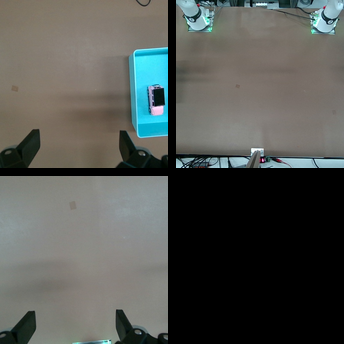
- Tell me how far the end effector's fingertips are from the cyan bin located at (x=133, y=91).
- About 40.2 cm.
